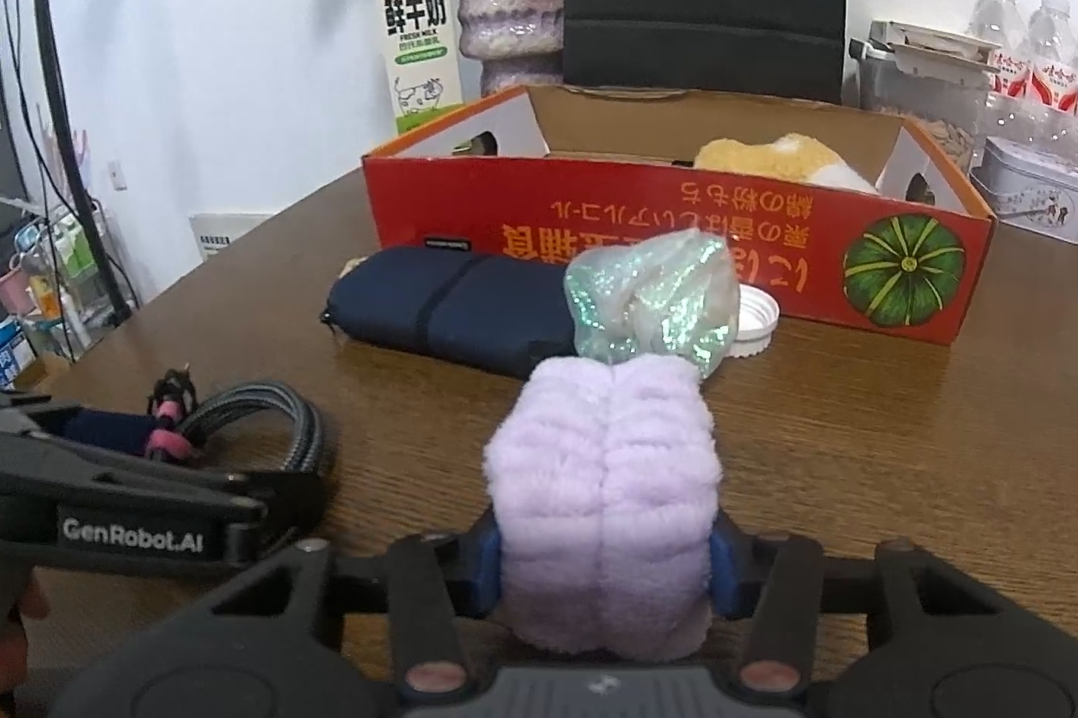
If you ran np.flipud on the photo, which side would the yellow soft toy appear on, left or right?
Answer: right
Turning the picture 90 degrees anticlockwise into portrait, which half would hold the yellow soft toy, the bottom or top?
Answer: top
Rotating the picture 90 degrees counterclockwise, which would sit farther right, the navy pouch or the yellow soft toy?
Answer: the navy pouch
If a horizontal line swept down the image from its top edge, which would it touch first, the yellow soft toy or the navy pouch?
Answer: the yellow soft toy
